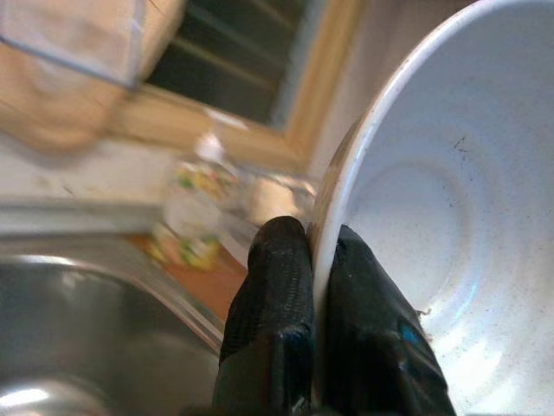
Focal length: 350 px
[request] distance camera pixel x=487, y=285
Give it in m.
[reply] Approx. 0.150 m.
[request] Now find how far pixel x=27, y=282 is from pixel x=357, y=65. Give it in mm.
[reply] Approx. 738 mm.
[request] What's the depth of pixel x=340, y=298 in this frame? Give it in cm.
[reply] Approx. 6.4 cm.
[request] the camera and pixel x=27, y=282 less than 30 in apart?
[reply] Yes.
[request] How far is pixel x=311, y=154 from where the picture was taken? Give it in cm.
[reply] Approx. 80.0 cm.
